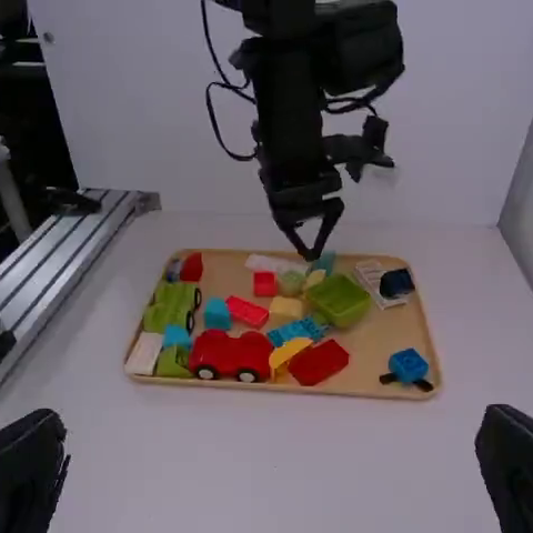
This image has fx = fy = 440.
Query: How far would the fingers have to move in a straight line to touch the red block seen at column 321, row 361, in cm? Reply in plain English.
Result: 42.2 centimetres.
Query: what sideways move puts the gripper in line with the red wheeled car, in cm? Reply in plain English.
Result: Probably 6.2 centimetres to the left.
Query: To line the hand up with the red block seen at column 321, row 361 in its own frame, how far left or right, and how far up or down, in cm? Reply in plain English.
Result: Move 5.7 centimetres to the right and 24.2 centimetres down.
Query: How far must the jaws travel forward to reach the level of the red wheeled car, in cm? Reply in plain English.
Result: Around 33.9 centimetres to go.
